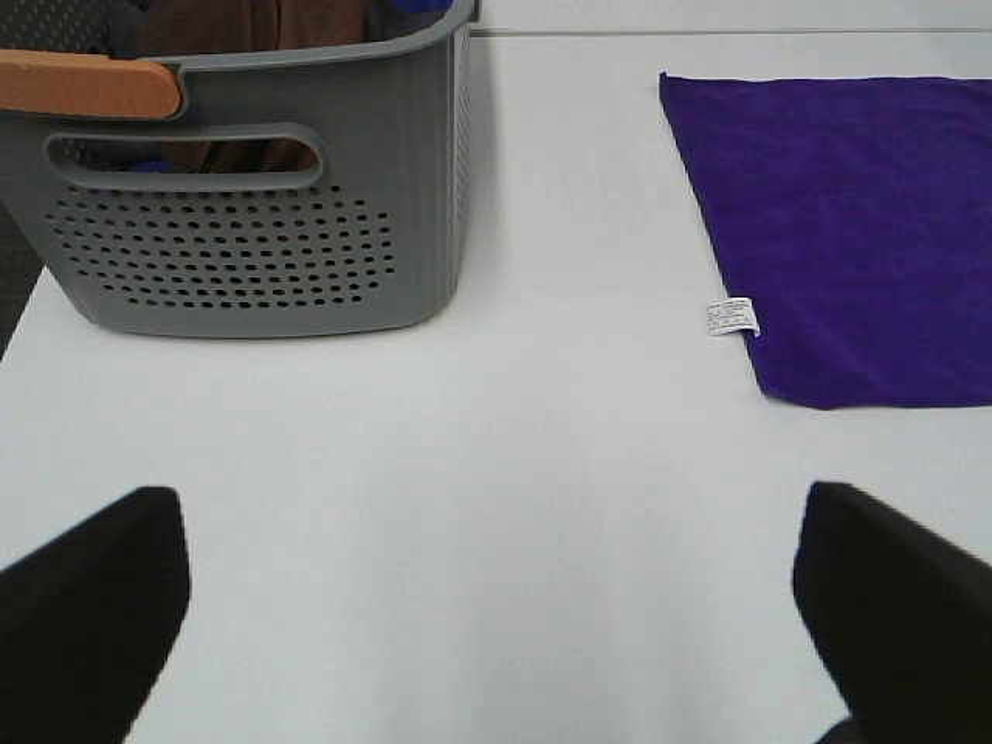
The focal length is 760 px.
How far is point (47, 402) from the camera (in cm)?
42.1
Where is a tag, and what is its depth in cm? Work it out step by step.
Pixel: (730, 318)
Opposite edges: (707, 316), (755, 316)
Size in the image = 755 - 707 = 48 px
Real size: about 2.8 cm
Depth = focal length * real size / size in the image = 760 * 2.8 / 48 = 44.3 cm
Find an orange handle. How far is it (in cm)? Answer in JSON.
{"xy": [86, 81], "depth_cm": 29.8}
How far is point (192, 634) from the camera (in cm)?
34.6
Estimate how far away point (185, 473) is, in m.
0.40
